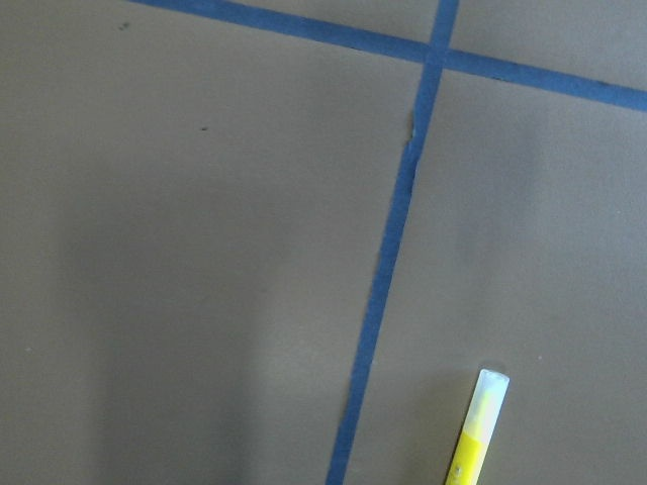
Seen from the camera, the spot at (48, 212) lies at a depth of 25.1 centimetres.
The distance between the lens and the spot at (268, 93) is 24.3 centimetres.
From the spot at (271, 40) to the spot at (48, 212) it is 15.0 centimetres.
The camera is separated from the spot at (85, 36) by 23.9 centimetres.
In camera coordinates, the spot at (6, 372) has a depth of 26.3 centimetres.
